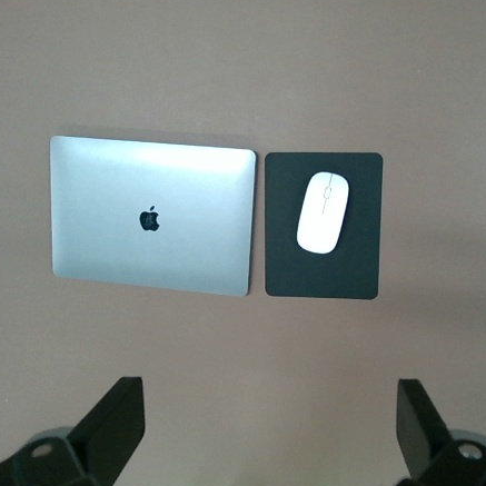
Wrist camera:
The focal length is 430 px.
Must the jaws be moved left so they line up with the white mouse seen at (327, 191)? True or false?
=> false
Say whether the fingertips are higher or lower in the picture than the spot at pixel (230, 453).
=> higher
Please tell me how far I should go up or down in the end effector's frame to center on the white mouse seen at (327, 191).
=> up by 8.8 cm
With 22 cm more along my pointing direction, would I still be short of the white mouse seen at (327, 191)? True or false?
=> true
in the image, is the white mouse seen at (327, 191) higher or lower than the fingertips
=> higher
